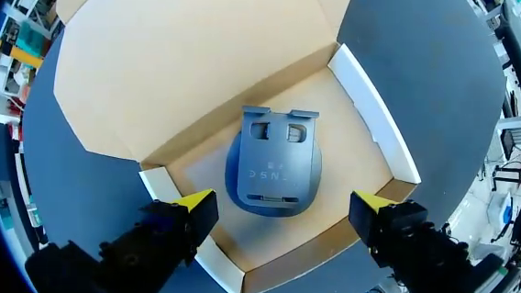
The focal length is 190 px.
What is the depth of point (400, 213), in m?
0.061
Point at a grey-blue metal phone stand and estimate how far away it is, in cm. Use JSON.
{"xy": [274, 165], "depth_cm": 14.3}
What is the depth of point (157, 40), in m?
0.094
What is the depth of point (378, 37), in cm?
18.7
